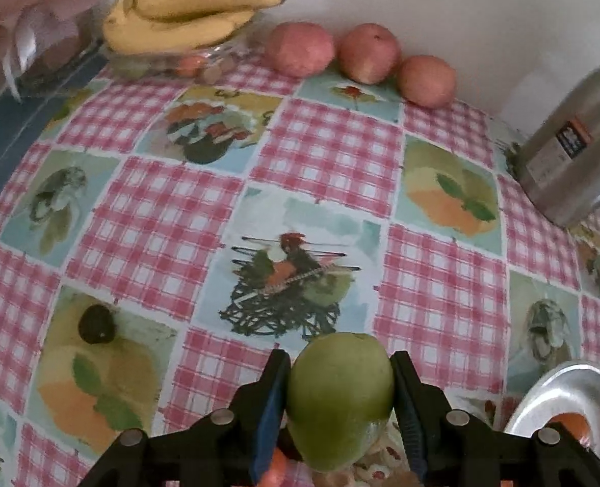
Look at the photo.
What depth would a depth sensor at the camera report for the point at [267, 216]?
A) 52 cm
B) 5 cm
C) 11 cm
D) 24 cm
D) 24 cm
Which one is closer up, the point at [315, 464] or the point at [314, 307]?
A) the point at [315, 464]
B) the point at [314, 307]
A) the point at [315, 464]
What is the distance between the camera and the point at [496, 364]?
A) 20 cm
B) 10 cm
A) 20 cm
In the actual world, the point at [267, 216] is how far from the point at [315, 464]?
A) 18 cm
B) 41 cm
A) 18 cm
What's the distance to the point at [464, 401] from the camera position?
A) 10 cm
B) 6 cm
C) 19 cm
C) 19 cm
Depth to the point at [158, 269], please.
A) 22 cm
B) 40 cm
A) 22 cm
